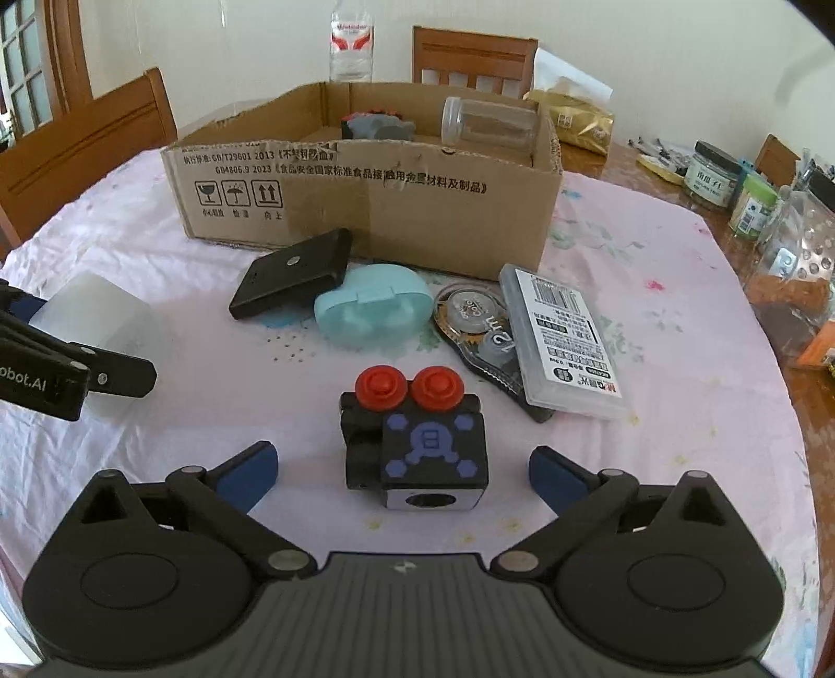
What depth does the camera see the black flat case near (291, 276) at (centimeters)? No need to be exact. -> About 19 centimeters
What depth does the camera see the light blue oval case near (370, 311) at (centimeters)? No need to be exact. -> About 18 centimeters
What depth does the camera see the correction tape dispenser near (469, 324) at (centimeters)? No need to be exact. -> About 19 centimeters
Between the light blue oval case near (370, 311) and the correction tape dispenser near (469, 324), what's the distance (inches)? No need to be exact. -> About 2 inches
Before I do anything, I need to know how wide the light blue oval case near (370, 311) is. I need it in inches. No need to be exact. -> About 2 inches
